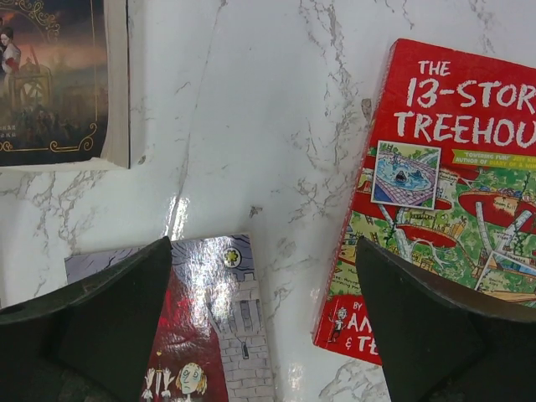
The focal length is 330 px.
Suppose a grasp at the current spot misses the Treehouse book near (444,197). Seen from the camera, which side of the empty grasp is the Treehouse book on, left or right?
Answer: right
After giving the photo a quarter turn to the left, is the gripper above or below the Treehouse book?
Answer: below
